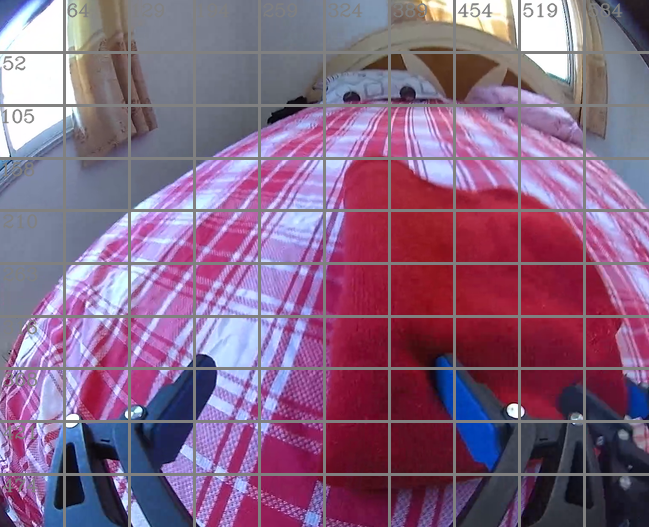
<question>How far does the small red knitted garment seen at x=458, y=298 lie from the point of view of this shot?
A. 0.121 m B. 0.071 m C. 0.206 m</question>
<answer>A. 0.121 m</answer>
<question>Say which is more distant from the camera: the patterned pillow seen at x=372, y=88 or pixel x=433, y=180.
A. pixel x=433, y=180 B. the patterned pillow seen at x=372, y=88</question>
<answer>B. the patterned pillow seen at x=372, y=88</answer>
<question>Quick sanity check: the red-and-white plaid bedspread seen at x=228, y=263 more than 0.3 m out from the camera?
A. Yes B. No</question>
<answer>B. No</answer>
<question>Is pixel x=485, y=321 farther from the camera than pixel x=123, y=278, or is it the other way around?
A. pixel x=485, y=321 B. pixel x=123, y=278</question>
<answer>B. pixel x=123, y=278</answer>
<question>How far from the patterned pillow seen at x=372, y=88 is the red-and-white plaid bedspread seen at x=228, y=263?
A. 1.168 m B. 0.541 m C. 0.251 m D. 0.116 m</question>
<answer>A. 1.168 m</answer>
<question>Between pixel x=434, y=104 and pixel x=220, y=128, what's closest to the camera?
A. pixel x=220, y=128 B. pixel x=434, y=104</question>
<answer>B. pixel x=434, y=104</answer>
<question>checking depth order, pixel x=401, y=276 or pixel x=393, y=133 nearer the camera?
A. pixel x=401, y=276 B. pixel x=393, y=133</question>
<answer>A. pixel x=401, y=276</answer>
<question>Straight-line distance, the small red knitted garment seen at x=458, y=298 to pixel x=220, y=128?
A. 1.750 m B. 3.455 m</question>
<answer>A. 1.750 m</answer>
